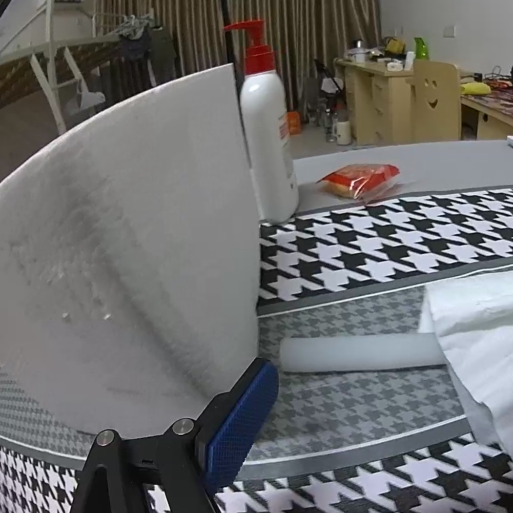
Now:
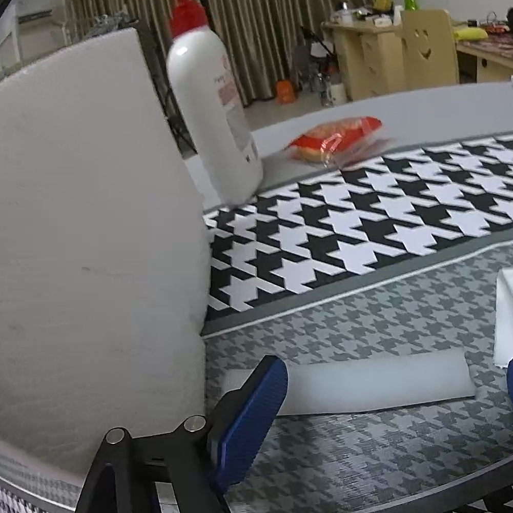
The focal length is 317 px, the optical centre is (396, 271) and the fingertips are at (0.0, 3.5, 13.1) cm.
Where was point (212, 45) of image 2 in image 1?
[279, 87]
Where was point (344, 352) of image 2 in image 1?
[371, 332]
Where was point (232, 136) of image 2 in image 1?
[284, 166]
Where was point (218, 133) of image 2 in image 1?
[274, 162]
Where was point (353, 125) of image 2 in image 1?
[378, 171]
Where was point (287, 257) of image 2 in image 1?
[325, 266]
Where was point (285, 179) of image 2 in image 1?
[318, 206]
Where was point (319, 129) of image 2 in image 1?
[348, 169]
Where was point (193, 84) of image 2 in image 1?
[262, 119]
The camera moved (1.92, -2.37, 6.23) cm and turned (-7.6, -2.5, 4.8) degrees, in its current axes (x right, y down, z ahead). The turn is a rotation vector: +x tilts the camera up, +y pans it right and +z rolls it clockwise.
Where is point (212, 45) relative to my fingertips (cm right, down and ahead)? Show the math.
Same point in image 1: (279, 87)
Lens distortion: too large to triangulate
Depth by eye: about 14.6 cm
Right of the camera: about -12.5 cm
Down from the camera: about -15.4 cm
From the fingertips = (right, down, depth) - fingertips = (-12.5, -15.4, 14.6) - (0.0, 3.5, 13.1) = (-12.5, -18.9, 1.5) cm
Would the fingertips close on that exact spot? no
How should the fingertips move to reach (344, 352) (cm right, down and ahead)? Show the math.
Same point in image 1: (371, 332)
Lens distortion: small
Without the rotation = (371, 332) rotated by (7.6, 2.5, -4.8) degrees = (389, 290)
Disparity in y = 290 - 352 = -62 px
Pixels from centre = 290 - 271 = 19 px
Depth = (focal length * move down - pixels from centre * move ahead) / disparity = (317 * (-2.37) - 19 * 6.23) / (-62) = (-751.29 - 118.37) / (-62) = -869.66 / (-62) = 14.0 cm
Right of the camera: about -2.4 cm
Down from the camera: about 3.7 cm
From the fingertips = (right, down, depth) - fingertips = (-2.4, 3.7, 14.0) - (0.0, 3.5, 13.1) = (-2.4, 0.2, 0.9) cm
Would the fingertips close on that exact spot? maybe
